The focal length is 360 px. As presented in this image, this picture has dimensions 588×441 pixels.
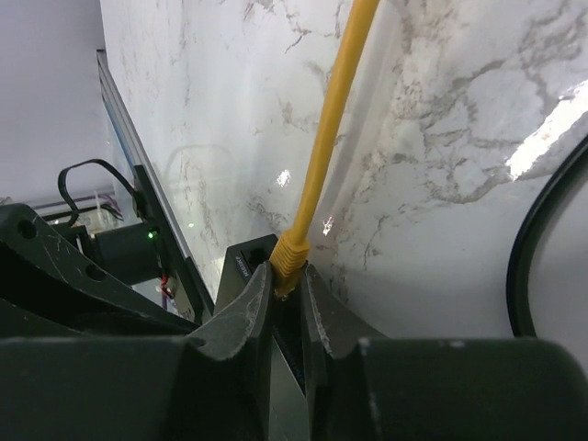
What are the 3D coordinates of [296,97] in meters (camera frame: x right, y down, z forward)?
(0.001, -0.047, 0.136)

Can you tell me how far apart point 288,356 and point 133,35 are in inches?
12.37

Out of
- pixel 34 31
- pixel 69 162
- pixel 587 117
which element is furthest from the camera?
pixel 69 162

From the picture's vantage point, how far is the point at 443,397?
3.1 centimetres

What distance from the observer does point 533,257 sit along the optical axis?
7.7cm

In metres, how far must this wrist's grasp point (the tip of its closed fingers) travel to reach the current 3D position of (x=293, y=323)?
0.022

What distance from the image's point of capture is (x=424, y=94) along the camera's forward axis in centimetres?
8.9

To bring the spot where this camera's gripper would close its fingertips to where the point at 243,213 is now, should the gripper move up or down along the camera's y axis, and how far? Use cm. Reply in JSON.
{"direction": "up", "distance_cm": 2.5}

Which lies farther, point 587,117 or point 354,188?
point 354,188

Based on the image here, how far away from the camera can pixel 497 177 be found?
0.079 meters

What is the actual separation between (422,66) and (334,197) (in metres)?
0.055

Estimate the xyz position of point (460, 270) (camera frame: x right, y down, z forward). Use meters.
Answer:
(0.044, 0.013, 0.093)

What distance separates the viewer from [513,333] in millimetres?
83

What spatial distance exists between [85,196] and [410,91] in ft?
2.428

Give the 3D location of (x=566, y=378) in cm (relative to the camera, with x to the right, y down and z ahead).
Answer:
(2.4, 1.4, 3.2)

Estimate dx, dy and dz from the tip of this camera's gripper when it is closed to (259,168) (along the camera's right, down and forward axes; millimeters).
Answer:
(-14, -46, 26)

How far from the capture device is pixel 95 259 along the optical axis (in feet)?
1.112

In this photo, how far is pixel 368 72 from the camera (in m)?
0.103

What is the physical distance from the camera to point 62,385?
0.031m

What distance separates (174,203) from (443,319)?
0.290 m

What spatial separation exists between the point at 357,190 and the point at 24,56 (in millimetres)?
552

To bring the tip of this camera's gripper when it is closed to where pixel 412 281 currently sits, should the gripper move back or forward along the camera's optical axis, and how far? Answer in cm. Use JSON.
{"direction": "back", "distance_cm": 4.1}

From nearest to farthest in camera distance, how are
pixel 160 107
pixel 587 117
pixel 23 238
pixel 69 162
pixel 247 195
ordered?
pixel 587 117
pixel 23 238
pixel 247 195
pixel 160 107
pixel 69 162

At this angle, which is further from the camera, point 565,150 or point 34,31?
point 34,31

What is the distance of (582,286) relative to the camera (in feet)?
0.231

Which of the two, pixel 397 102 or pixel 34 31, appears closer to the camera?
pixel 397 102

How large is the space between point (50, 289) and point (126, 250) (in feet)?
0.690
